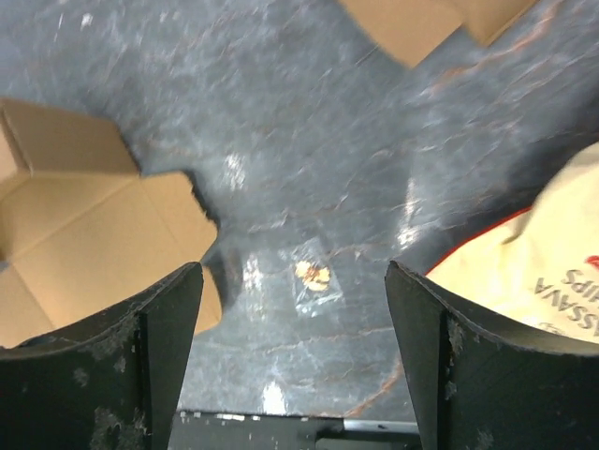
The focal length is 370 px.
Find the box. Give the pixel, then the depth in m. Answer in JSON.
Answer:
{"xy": [76, 235], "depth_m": 0.330}

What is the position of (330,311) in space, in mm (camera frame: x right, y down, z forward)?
(27, 71, 301)

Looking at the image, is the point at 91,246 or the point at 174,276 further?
the point at 91,246

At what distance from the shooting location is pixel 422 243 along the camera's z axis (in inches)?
10.79

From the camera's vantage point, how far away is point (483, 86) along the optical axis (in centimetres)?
24.2

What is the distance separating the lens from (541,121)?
240 millimetres

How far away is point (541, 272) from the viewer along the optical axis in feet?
0.777

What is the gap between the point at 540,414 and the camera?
0.059m

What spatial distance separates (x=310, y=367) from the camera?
1.042ft

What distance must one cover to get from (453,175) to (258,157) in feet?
0.470

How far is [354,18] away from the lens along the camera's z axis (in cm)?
24.6

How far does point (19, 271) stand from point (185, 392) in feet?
0.658

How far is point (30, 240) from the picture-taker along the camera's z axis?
0.341 metres

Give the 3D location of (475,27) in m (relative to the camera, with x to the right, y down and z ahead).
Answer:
(0.114, -0.127, 0.232)

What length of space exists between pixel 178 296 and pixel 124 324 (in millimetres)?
34

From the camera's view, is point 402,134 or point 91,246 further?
point 91,246

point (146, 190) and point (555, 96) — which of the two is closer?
point (555, 96)

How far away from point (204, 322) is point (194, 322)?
0.180 m
